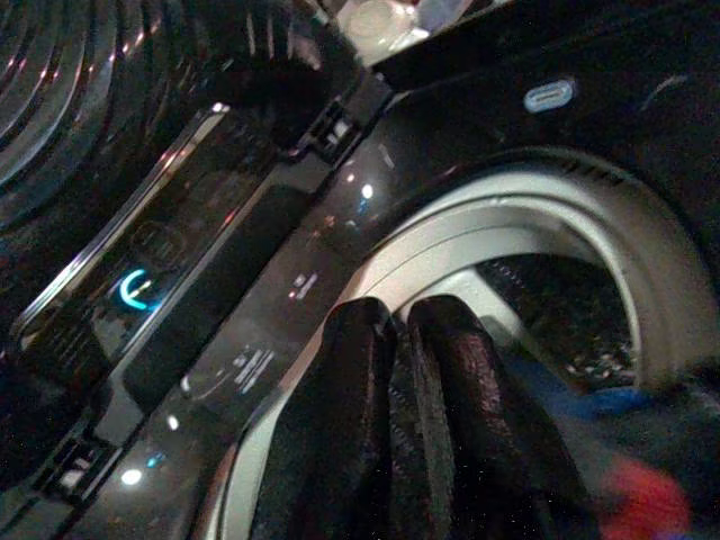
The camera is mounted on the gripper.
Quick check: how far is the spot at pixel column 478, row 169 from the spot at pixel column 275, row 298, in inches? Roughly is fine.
9 inches
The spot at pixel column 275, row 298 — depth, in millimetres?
458 millimetres
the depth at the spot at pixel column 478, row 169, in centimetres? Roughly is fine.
42 centimetres
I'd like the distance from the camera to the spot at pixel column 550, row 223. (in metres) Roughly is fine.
0.34 metres
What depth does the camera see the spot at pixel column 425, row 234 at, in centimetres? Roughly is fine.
45 centimetres
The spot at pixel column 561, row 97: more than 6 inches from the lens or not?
Yes
